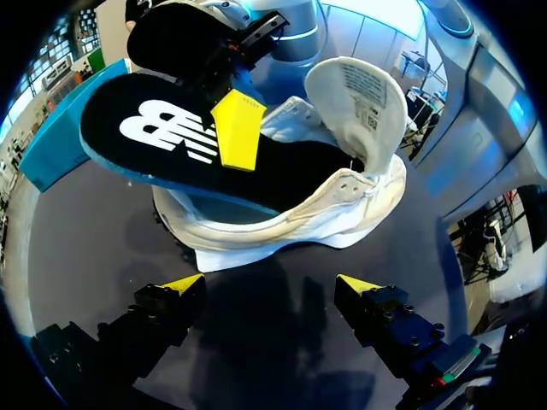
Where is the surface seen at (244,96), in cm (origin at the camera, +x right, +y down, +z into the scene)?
(-1.4, -5.7, 7.8)

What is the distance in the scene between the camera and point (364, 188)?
112mm

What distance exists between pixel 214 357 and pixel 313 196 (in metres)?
0.18

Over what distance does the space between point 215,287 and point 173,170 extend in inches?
5.49

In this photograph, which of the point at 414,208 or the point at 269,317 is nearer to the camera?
the point at 269,317

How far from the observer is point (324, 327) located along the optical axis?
0.15 metres

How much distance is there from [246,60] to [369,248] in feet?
0.76

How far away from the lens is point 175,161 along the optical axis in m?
0.06

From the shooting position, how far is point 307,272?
179mm

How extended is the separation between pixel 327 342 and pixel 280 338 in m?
0.05

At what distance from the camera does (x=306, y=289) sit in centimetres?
17.1

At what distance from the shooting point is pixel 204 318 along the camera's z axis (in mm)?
148

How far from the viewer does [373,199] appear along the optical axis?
156 mm

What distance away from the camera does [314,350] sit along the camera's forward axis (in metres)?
0.14

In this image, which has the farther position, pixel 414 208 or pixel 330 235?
pixel 414 208

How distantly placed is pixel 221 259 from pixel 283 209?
0.281 feet

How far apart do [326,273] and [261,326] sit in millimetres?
88

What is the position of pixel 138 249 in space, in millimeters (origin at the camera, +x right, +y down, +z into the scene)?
(-159, 49, 170)

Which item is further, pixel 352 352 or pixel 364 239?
pixel 364 239

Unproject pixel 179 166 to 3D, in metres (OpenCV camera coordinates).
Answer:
(-0.038, -0.017, 0.065)

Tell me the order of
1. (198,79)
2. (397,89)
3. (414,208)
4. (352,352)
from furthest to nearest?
(414,208), (352,352), (198,79), (397,89)

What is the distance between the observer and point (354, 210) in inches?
5.83

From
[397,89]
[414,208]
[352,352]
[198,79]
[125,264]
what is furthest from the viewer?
[414,208]
